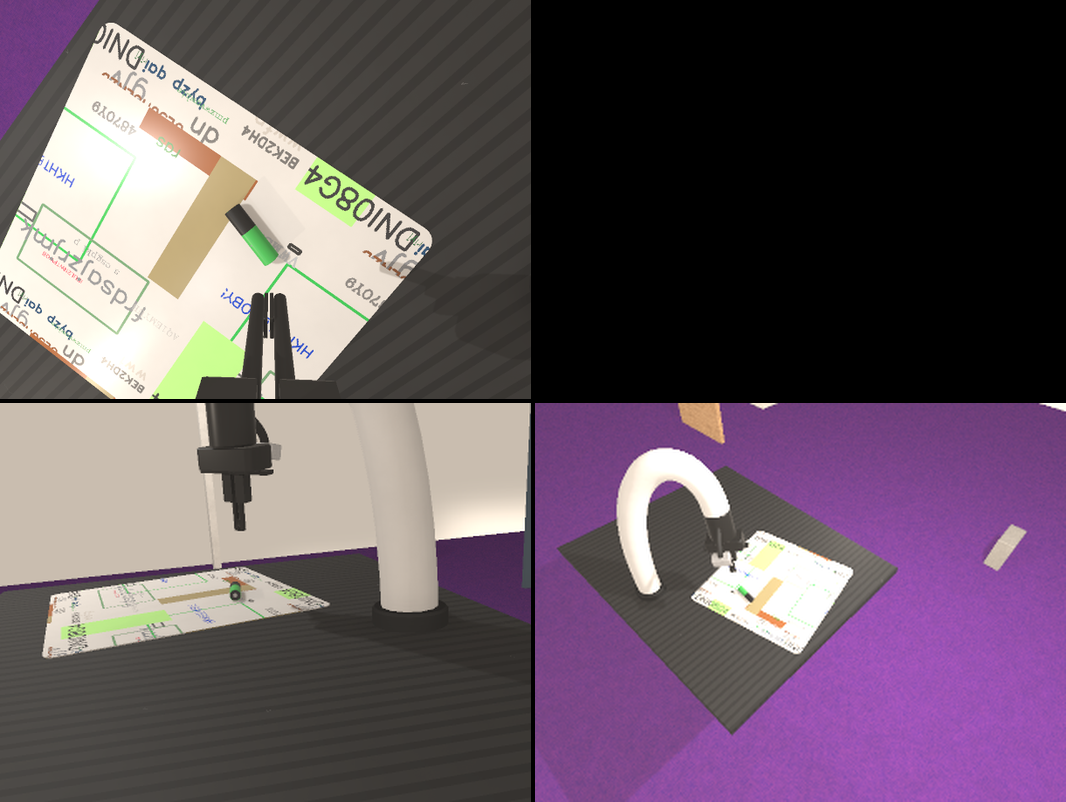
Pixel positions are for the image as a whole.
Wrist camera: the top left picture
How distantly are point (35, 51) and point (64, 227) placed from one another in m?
1.325

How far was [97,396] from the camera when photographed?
0.871 feet

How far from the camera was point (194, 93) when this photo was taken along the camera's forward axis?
0.209 m

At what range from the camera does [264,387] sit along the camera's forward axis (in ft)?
0.768

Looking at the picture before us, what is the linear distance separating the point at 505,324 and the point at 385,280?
0.115 m

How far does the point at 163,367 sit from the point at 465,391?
0.325 m

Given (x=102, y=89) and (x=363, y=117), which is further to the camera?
(x=102, y=89)

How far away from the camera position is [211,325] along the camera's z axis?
234 millimetres

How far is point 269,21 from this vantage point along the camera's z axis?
195 mm

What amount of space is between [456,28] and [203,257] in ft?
1.040

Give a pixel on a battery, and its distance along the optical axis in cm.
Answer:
(251, 235), 19.9 cm

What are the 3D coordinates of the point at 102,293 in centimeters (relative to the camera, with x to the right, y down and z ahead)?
(-19.6, 11.3, 24.7)

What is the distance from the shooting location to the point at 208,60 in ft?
0.674

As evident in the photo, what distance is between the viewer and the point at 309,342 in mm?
222

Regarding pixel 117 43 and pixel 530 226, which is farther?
pixel 117 43

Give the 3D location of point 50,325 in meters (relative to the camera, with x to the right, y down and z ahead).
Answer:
(-0.275, 0.161, 0.261)

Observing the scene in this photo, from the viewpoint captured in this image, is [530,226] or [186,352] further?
[186,352]

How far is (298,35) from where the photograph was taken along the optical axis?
0.193 m
